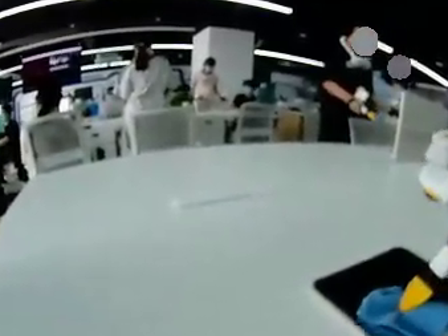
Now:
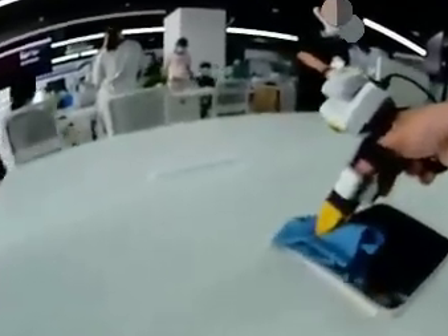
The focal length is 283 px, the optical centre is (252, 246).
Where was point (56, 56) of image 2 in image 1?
[85, 63]
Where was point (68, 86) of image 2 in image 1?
[95, 95]
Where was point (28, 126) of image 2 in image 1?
[52, 135]
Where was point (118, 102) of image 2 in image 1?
[143, 120]
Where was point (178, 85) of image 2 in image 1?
[204, 105]
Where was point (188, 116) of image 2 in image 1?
[214, 137]
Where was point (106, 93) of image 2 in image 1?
[133, 108]
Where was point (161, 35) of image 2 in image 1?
[189, 52]
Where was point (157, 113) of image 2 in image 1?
[181, 133]
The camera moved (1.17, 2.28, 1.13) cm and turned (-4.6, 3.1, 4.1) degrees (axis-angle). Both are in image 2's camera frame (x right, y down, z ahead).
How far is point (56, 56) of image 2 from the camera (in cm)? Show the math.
Match in image 1: (85, 63)
Lens distortion: too large to triangulate
Depth by eye ~ 332.5 cm
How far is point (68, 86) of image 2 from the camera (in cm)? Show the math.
Match in image 1: (95, 95)
Lens distortion: too large to triangulate
Depth by eye ~ 367.5 cm
